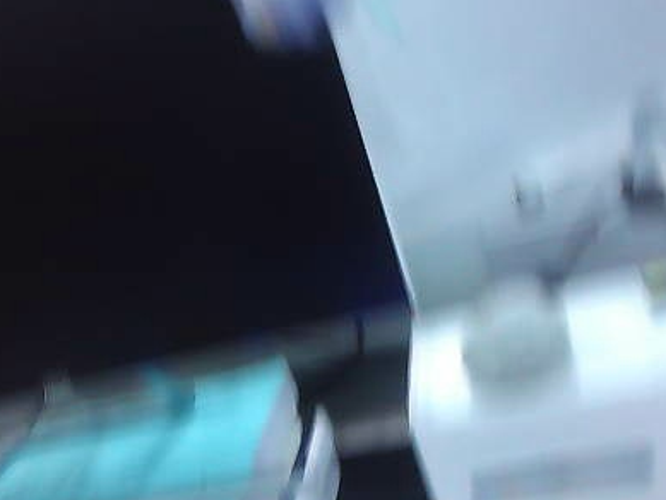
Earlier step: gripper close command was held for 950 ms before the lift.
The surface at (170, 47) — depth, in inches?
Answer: 17.9 inches
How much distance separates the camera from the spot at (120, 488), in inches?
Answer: 23.0 inches
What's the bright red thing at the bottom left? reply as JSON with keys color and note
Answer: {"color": "turquoise", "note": "the bright thing at the bottom left isn't red; it's too blurred to identify"}
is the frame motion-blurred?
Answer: Yes, heavily blurred.
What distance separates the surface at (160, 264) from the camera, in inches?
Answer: 20.1 inches
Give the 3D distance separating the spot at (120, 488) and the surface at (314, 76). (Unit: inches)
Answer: 13.5 inches
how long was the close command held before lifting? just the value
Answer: 950 ms
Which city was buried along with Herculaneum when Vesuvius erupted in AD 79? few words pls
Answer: Pompeii
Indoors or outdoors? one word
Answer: Indoors
